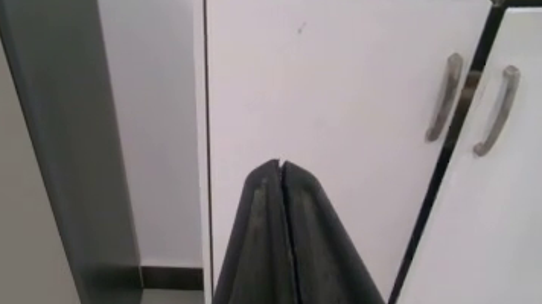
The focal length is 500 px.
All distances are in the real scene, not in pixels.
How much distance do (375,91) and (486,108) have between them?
0.106m

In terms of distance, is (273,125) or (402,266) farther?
(402,266)

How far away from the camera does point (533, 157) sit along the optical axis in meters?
0.522

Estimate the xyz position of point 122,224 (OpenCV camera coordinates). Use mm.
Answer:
(-253, 122, 841)

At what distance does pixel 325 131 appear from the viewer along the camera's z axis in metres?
0.501

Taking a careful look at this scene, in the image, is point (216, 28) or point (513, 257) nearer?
point (216, 28)

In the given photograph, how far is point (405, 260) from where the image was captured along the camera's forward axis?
61.9 cm

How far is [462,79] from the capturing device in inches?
18.58

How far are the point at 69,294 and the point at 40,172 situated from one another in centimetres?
21.1

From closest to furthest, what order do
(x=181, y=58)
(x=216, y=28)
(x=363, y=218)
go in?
(x=216, y=28) < (x=363, y=218) < (x=181, y=58)

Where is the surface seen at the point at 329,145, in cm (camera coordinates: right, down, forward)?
(5.6, -0.6, 51.1)

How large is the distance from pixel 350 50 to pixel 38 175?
1.120 feet

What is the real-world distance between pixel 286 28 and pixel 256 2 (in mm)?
33

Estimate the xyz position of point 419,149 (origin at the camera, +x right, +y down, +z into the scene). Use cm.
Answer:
(14.5, -0.2, 51.6)

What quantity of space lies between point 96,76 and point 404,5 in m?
0.421

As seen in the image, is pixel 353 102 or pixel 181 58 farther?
pixel 181 58

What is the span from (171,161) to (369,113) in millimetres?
439

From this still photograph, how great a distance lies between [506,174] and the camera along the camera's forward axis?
0.535 meters

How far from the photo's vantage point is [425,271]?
2.052 feet

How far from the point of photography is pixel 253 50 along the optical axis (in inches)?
17.68

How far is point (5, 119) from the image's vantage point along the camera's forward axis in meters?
0.481

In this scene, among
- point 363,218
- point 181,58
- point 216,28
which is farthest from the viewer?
point 181,58

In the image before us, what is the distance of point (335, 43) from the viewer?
17.63 inches
